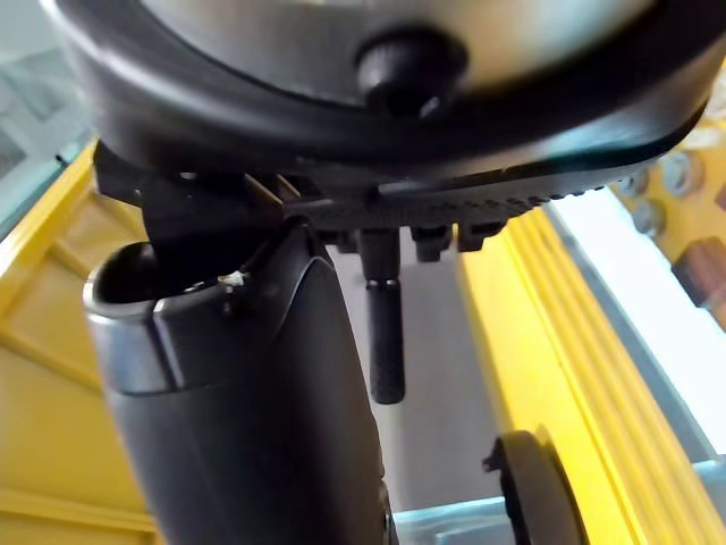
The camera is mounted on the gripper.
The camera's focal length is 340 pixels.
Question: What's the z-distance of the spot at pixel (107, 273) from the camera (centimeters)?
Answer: 7.1 centimeters

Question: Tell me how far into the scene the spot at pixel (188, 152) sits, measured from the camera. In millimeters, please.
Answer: 62 millimeters

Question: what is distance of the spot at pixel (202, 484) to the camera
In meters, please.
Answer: 0.060 meters

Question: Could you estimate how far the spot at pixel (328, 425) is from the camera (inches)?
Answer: 2.8 inches

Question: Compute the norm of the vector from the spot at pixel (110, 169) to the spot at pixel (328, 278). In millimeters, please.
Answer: 53 millimeters

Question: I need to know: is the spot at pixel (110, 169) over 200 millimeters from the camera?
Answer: no

